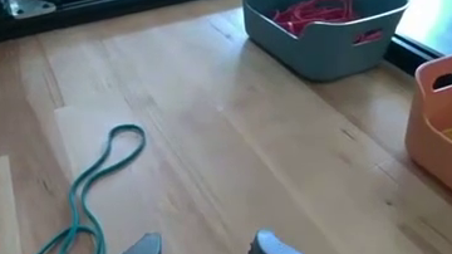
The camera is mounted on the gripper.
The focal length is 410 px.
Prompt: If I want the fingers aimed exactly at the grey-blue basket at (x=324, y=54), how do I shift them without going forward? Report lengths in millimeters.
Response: Depth aside, aligning with the grey-blue basket at (x=324, y=54) needs a move of 119 millimetres right and 34 millimetres up.

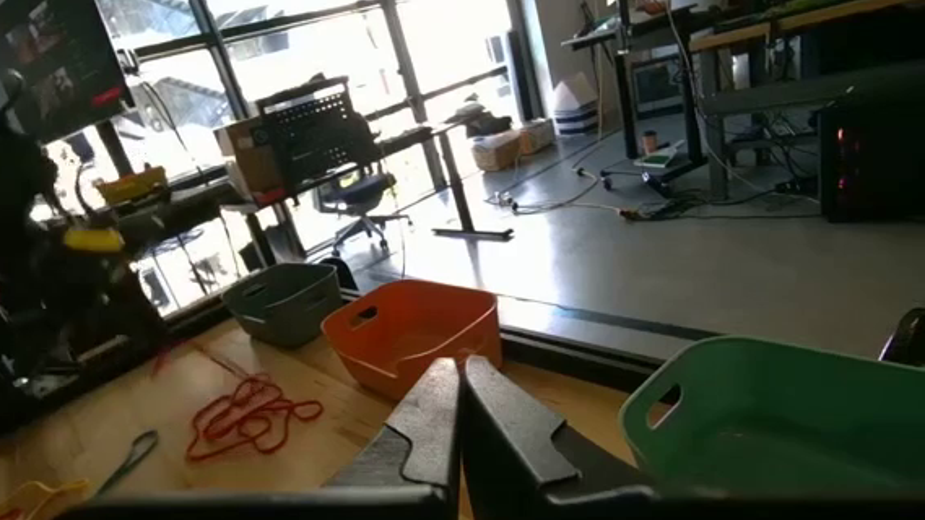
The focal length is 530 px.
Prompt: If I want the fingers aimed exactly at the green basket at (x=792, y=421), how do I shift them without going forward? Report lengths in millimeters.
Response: Depth aside, aligning with the green basket at (x=792, y=421) needs a move of 187 millimetres right and 105 millimetres down.

